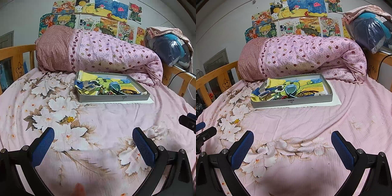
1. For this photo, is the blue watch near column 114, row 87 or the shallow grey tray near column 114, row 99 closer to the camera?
the shallow grey tray
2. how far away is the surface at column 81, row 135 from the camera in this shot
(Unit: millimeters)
213 millimetres
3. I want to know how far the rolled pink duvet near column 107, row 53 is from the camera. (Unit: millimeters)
518 millimetres
